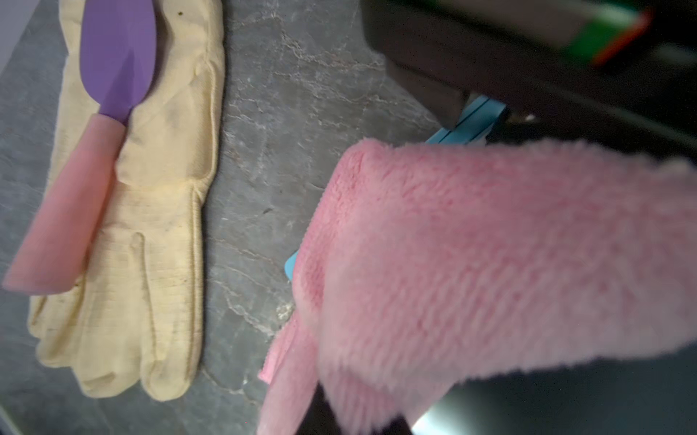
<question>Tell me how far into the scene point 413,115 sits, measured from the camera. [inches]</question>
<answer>Around 5.1 inches.</answer>
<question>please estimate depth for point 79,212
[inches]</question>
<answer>Around 5.8 inches.</answer>
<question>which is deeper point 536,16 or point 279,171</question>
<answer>Point 279,171.</answer>
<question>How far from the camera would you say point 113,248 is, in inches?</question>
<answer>Around 6.0 inches.</answer>
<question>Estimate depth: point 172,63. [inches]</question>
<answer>Around 6.5 inches.</answer>
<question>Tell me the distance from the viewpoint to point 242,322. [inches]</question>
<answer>Around 5.5 inches.</answer>
